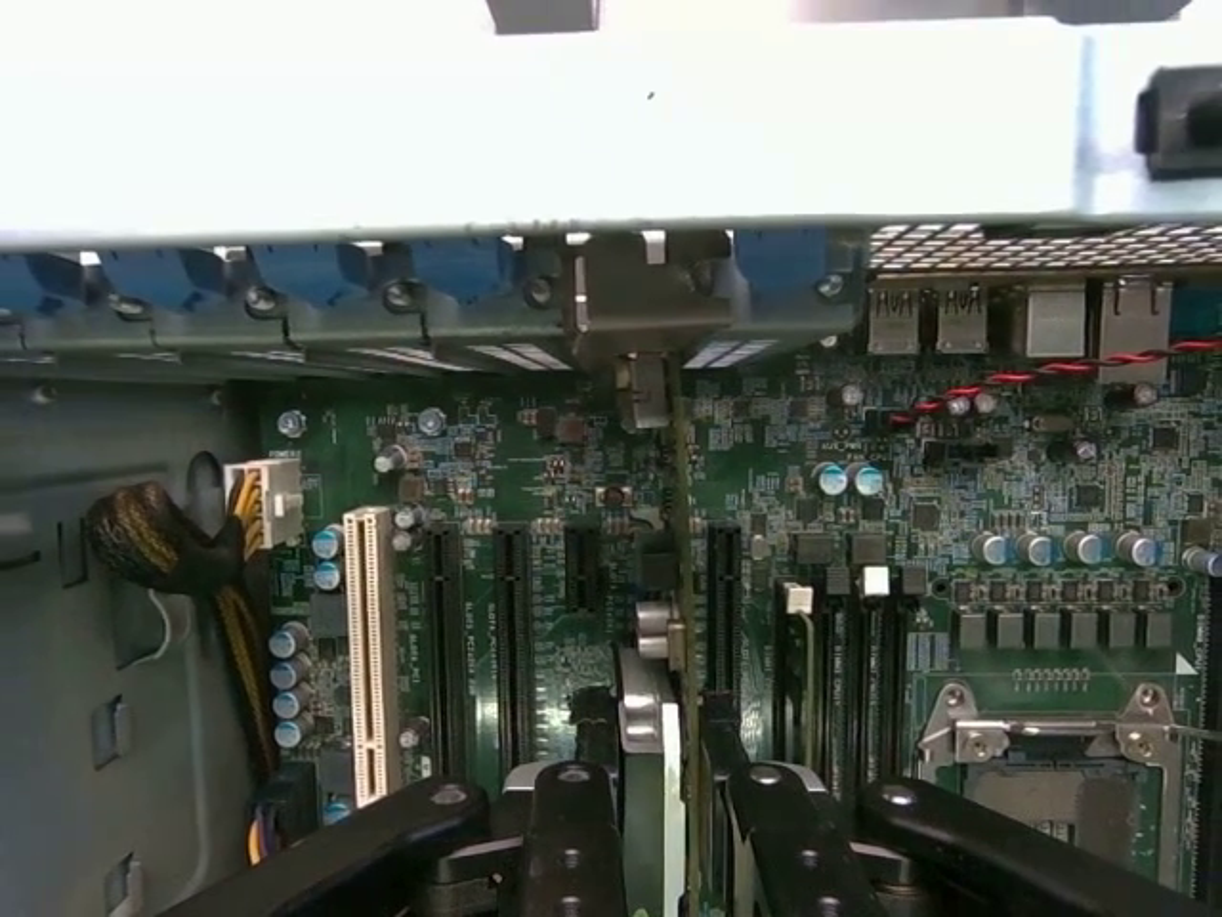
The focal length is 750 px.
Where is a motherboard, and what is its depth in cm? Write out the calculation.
Position in the image: (951, 593)
Edges: (274, 571), (1206, 623)
Span in the image = sqrt((1206 - 274)^2 + (623 - 571)^2) = 933 px
Real span ≈ 27.2 cm
Depth = focal length * real span / span in the image = 750 * 27.2 / 933 = 21.9 cm
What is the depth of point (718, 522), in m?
0.216
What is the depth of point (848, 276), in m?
0.106
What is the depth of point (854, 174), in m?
0.064
